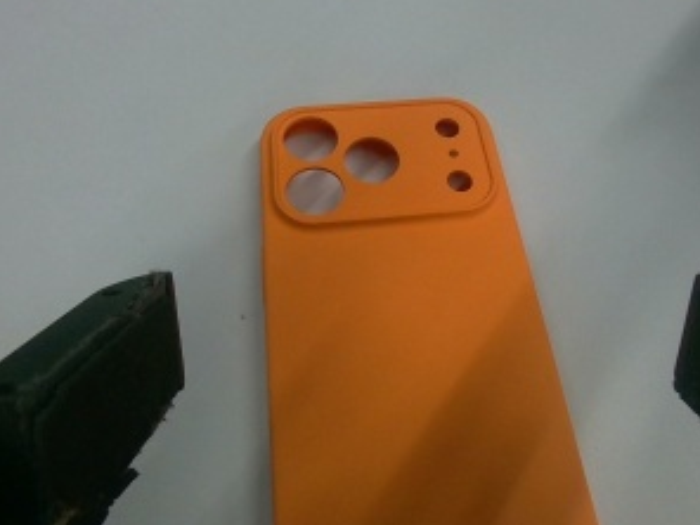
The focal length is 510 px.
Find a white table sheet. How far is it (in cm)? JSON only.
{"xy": [60, 117], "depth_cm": 17.3}
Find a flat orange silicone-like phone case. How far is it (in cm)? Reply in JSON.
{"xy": [415, 353], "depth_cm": 13.0}
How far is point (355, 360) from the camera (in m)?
0.128
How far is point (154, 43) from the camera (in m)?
0.188
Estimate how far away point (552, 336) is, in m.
0.145
